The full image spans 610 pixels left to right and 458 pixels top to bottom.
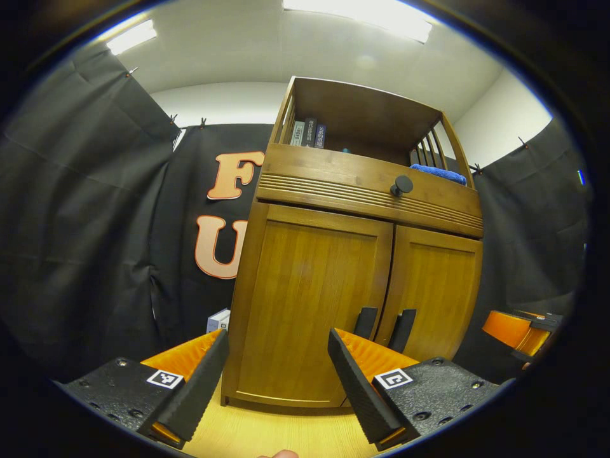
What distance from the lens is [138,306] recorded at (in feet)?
2.007

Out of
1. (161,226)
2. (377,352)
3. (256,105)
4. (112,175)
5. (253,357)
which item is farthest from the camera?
(256,105)

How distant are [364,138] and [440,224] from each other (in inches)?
23.57

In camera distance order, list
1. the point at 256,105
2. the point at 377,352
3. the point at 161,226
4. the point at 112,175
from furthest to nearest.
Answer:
the point at 256,105
the point at 161,226
the point at 112,175
the point at 377,352

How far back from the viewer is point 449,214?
35.5 centimetres

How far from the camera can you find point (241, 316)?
0.291 meters

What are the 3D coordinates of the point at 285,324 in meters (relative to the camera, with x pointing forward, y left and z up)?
(0.295, 0.027, -0.175)

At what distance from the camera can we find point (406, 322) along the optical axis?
27.2 centimetres

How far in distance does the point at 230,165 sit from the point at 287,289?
0.771 m

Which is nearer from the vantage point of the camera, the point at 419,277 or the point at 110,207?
the point at 419,277

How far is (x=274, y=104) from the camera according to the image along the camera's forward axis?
48.74 inches

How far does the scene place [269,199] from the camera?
1.088 feet

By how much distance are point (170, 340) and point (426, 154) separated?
147.0 centimetres

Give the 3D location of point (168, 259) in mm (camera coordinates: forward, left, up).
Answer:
(778, 626, -158)

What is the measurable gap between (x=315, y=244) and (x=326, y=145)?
2.051 ft

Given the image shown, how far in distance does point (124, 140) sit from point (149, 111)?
0.849ft

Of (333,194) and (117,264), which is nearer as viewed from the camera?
(333,194)

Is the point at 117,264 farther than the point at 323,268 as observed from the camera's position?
Yes

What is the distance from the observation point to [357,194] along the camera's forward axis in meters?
0.344

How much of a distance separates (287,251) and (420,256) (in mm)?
242

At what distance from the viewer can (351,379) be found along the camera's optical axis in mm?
78

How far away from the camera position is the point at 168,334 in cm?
69.4

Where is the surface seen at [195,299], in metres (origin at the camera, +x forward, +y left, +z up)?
(0.750, 0.475, -0.357)
